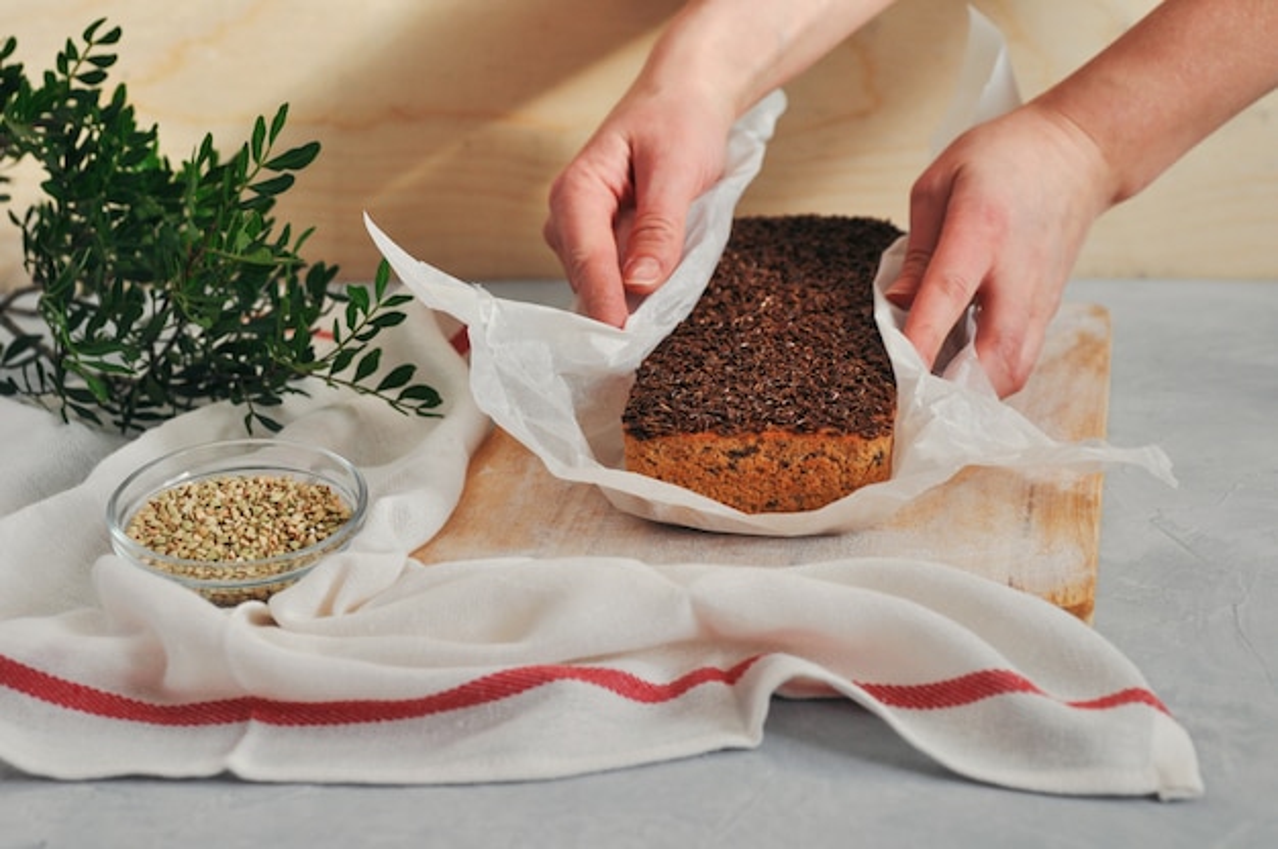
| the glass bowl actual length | 0.090m |
